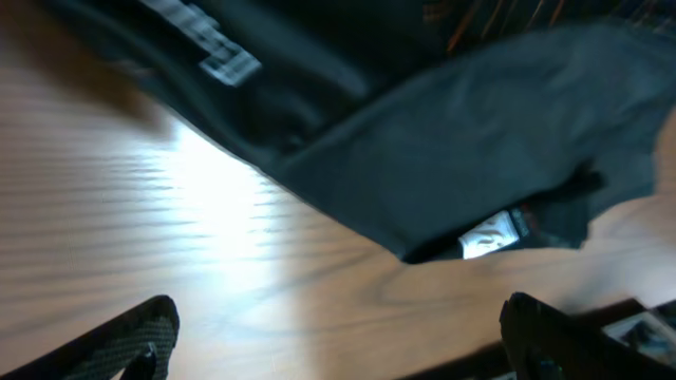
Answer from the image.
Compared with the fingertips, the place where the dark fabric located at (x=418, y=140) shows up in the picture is higher.
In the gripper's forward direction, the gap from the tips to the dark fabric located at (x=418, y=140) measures 7.9 cm.
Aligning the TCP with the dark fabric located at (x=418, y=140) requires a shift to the right.
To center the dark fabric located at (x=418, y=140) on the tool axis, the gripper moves 3.6 cm to the right and 2.4 cm up.
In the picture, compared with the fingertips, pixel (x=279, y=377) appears lower.
